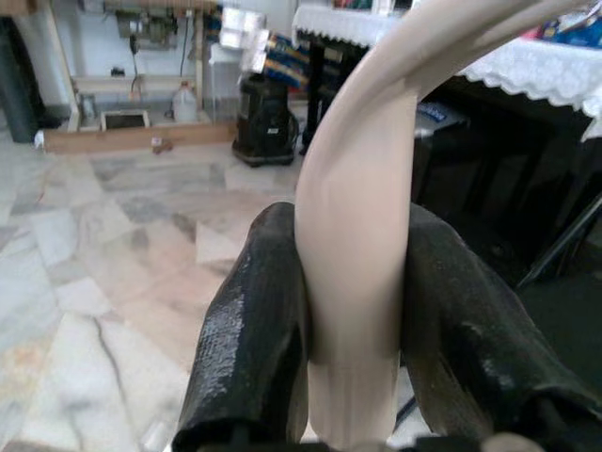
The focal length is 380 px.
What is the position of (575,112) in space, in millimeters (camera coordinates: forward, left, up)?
(869, -620, 241)

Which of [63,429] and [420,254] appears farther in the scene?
[63,429]

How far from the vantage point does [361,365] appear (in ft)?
0.250

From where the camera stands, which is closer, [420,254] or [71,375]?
[420,254]

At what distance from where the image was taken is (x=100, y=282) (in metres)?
1.112

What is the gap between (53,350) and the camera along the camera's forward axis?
914 millimetres

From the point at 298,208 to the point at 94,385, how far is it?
99.6 centimetres

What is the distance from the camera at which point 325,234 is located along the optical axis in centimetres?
6.5

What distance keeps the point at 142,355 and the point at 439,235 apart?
3.310 ft

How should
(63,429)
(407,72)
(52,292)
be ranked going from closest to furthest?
1. (407,72)
2. (63,429)
3. (52,292)

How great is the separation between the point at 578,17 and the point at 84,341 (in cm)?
144.3

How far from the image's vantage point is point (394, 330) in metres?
0.075

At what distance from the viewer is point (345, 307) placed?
0.069 meters

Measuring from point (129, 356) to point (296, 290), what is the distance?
3.313 ft

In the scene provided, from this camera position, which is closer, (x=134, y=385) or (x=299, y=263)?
(x=299, y=263)

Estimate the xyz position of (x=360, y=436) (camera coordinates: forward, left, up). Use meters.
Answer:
(0.088, -0.013, -0.051)

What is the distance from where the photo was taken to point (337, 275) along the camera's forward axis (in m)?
0.067

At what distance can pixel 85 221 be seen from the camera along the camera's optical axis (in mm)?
1360

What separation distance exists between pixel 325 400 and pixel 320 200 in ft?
0.154

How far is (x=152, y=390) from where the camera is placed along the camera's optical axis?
2.806 feet

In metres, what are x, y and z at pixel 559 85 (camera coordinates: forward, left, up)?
(0.886, -0.595, 0.309)

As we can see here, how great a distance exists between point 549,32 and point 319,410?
1194mm

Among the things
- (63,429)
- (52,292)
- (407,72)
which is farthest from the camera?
(52,292)
